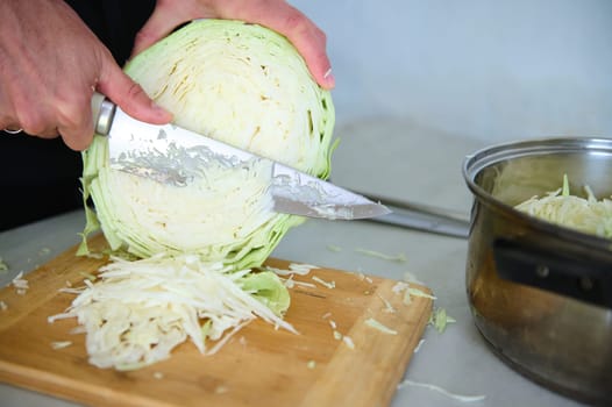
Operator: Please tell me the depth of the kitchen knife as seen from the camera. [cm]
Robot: It's roughly 70.4cm from the lens.
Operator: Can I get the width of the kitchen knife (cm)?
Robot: Maybe 3.9cm.
